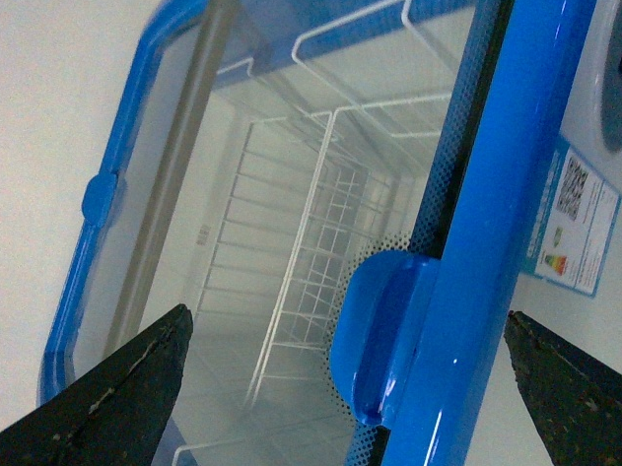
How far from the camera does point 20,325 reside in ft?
1.895

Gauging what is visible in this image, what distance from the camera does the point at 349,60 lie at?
1.199ft

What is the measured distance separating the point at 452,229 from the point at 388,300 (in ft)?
0.136

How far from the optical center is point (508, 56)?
17.0 centimetres

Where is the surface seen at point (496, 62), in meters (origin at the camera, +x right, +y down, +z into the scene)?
(0.084, -0.077, 0.177)

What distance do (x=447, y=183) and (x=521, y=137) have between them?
0.037 metres

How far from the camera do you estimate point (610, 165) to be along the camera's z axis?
0.693ft

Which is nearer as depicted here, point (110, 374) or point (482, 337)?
point (110, 374)

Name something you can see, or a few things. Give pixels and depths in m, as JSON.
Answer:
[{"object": "handle", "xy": [386, 340], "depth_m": 0.172}]

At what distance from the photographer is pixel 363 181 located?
1.937 feet

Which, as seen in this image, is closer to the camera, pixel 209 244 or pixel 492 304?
pixel 492 304

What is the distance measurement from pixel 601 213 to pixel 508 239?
0.338 feet

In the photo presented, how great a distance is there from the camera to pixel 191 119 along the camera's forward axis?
35.3cm

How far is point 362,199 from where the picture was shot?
59.4 centimetres

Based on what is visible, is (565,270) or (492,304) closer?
(492,304)

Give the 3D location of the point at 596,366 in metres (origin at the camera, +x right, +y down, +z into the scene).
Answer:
(0.056, 0.026, 0.076)

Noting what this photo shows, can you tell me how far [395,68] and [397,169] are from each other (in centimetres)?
22.9

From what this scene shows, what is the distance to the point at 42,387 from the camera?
0.494 metres
